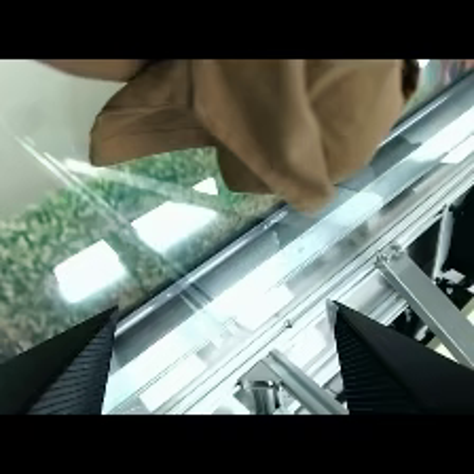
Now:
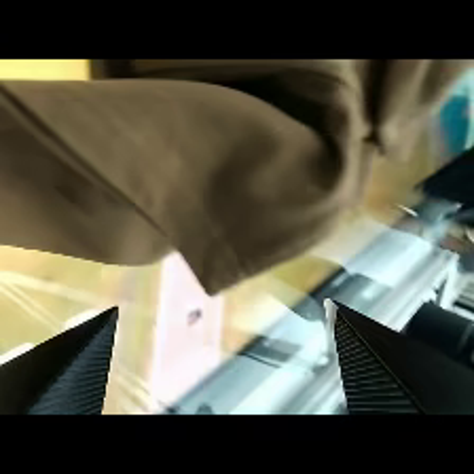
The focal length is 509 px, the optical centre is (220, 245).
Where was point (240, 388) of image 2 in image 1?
[231, 273]
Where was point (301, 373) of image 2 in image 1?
[315, 255]
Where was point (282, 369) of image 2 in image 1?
[286, 252]
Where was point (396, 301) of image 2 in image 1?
[452, 172]
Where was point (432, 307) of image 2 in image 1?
out of view
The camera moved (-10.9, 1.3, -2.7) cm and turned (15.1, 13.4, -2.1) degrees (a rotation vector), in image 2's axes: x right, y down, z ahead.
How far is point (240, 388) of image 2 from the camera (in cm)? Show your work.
Same point in image 1: (231, 273)
Lens distortion: small
Without the rotation = (231, 273) rotated by (-15.1, -13.4, 2.1) degrees = (103, 414)
Parallax in x = 103 - 240 = -137 px
Pixels from centre = 103 - 220 = -117 px
Depth = (focal length * move right - pixels from centre * move ahead) / parallax = (509 * (-10.9) - (-117) * (-2.7)) / (-137) = (-5548.1 - 315.9) / (-137) = -5864 / (-137) = 42.8 cm
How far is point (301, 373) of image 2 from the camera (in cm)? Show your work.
Same point in image 1: (315, 255)
Lens distortion: small
Without the rotation = (315, 255) rotated by (-15.1, -13.4, 2.1) degrees = (193, 394)
Parallax in x = 193 - 301 = -108 px
Pixels from centre = 193 - 220 = -27 px
Depth = (focal length * move right - pixels from centre * move ahead) / parallax = (509 * (-10.9) - (-27) * (-2.7)) / (-108) = (-5548.1 - 72.9) / (-108) = -5621 / (-108) = 52.0 cm
